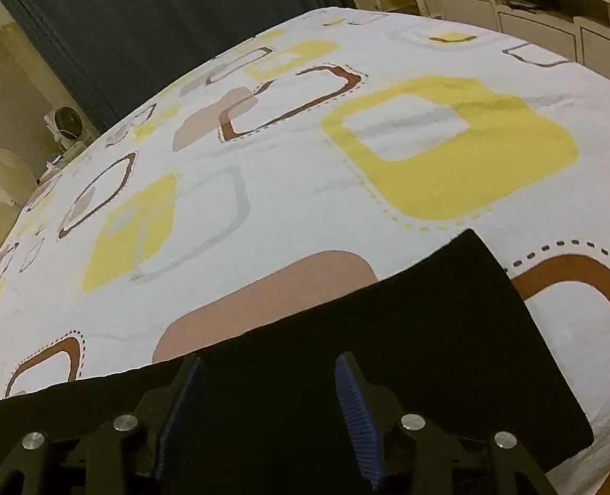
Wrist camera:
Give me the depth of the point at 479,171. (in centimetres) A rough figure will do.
24 centimetres
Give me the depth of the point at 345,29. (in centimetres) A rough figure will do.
75 centimetres
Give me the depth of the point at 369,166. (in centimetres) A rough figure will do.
29 centimetres
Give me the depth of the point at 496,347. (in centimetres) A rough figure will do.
15 centimetres
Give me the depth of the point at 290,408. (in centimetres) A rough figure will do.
17 centimetres
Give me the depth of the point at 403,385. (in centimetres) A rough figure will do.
16 centimetres
